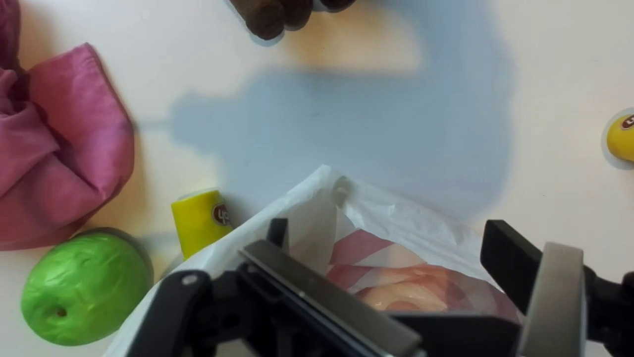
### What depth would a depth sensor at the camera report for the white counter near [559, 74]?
11.6 inches.

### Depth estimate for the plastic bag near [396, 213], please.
10.5 inches.

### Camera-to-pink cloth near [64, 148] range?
11.5 inches.

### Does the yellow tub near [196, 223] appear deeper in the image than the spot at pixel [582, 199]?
No.

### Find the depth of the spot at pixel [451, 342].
3.3 inches.

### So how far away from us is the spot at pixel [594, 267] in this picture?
12.8 inches.

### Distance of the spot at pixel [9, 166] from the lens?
9.6 inches.

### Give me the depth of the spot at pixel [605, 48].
11.5 inches.

